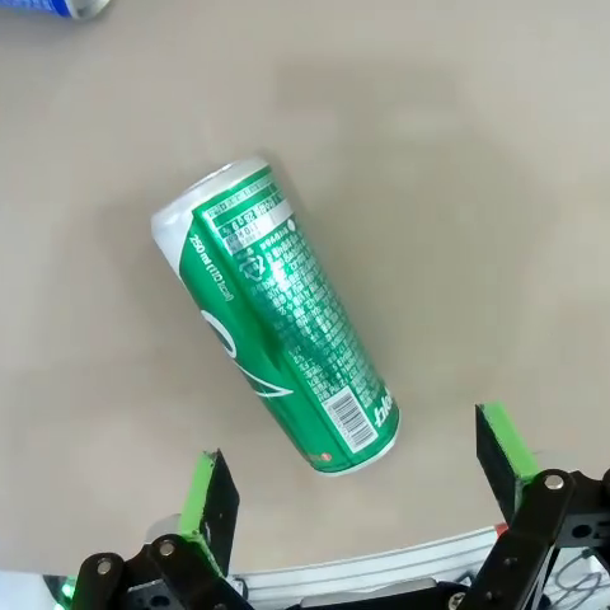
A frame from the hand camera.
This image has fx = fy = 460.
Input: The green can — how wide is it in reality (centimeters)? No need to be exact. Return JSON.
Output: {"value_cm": 5}
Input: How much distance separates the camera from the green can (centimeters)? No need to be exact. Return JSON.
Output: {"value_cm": 17}
